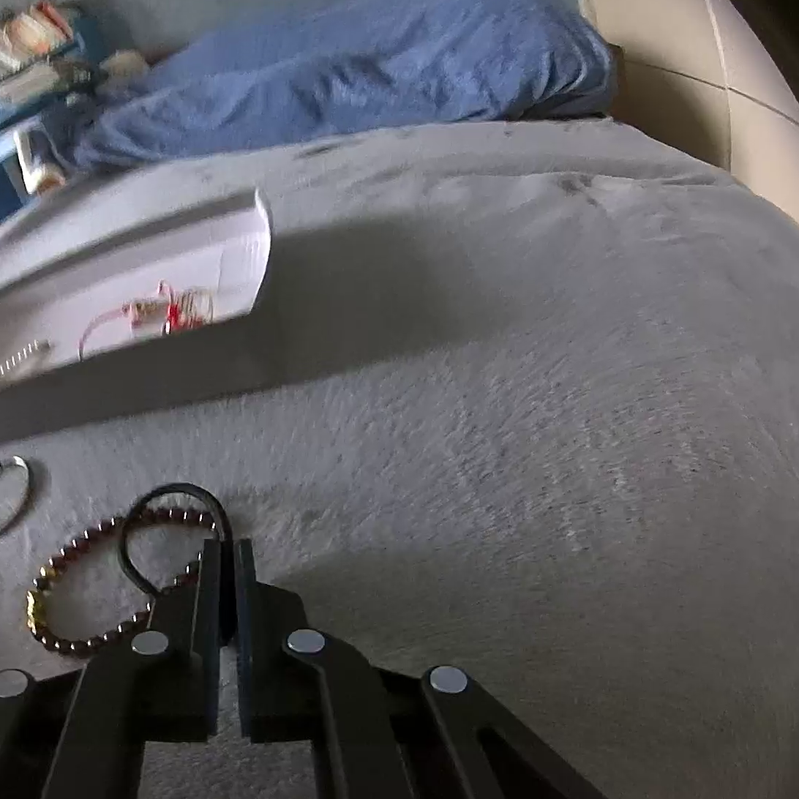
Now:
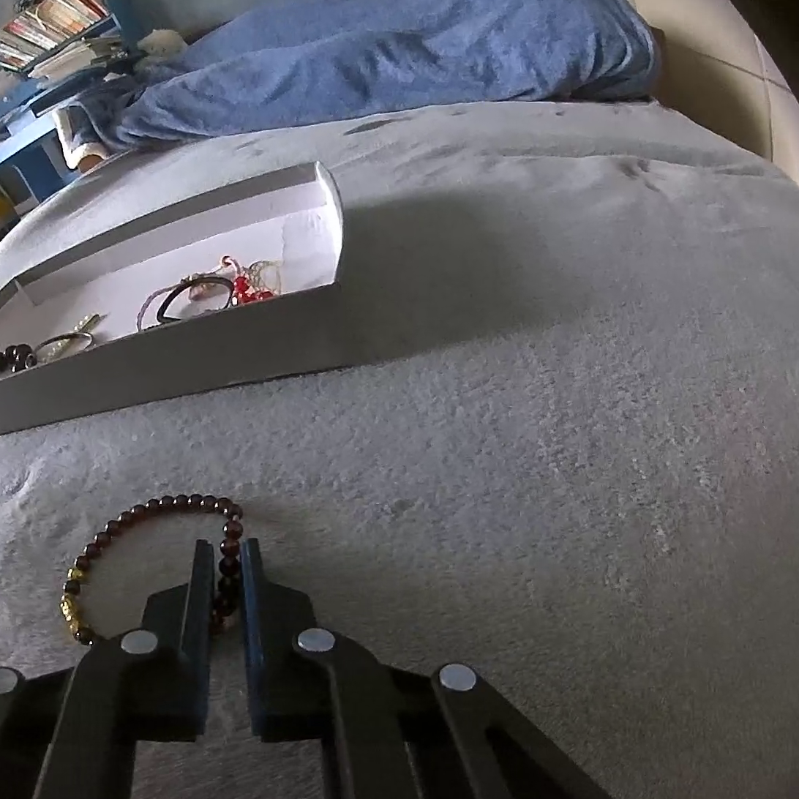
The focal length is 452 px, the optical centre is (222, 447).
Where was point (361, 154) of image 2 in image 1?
[307, 178]
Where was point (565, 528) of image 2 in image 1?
[470, 533]
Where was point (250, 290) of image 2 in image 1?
[182, 317]
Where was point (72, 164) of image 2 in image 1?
[30, 188]
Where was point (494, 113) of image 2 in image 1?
[443, 135]
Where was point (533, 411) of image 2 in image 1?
[443, 424]
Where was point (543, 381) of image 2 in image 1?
[456, 396]
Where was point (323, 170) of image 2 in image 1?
[262, 198]
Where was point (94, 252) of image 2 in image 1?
[44, 278]
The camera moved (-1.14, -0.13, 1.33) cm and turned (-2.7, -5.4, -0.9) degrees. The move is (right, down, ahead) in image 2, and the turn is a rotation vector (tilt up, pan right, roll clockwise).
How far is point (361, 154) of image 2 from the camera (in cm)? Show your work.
In image 1: (307, 178)
Lens distortion: too large to triangulate
Depth: about 38.0 cm
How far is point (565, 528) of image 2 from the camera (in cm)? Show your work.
In image 1: (470, 533)
Lens distortion: too large to triangulate
Depth: about 9.3 cm
